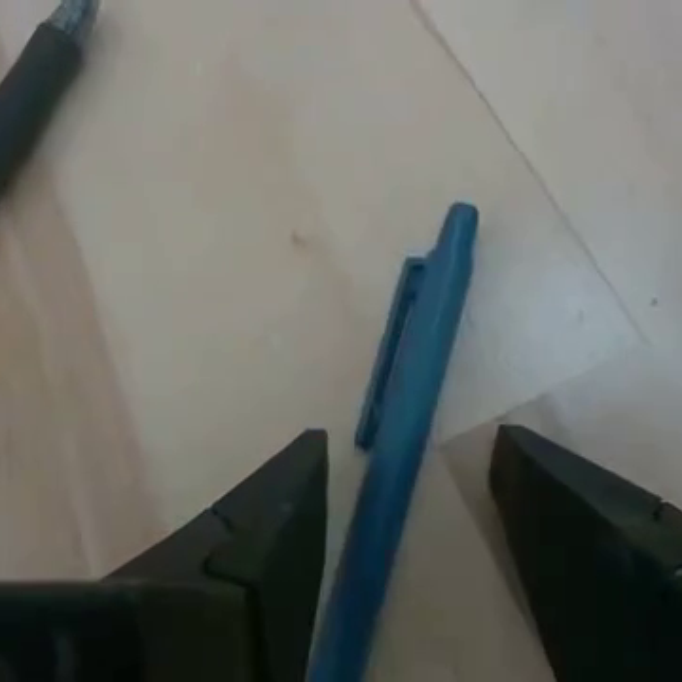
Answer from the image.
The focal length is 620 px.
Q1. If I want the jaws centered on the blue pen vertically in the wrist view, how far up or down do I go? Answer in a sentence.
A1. To bring the jaws onto the blue pen vertically in the wrist view, the gripper should travel 0.7 centimeters up.

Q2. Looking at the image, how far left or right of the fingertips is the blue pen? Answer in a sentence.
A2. The TCP must translate sideways to align with the blue pen, by 0.3 centimeters to the left.

